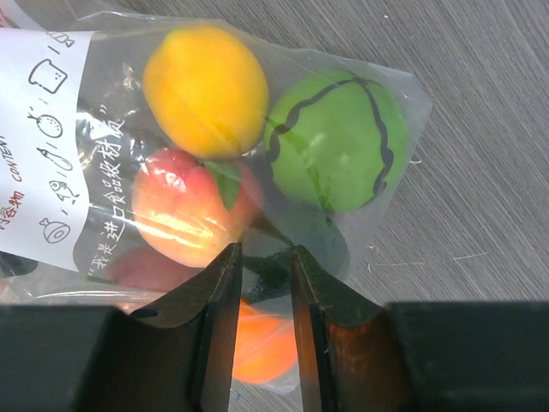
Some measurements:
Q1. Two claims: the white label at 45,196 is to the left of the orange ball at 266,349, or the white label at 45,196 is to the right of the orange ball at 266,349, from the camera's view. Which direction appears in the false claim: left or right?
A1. Right.

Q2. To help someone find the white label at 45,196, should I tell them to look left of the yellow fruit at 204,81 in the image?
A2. Yes.

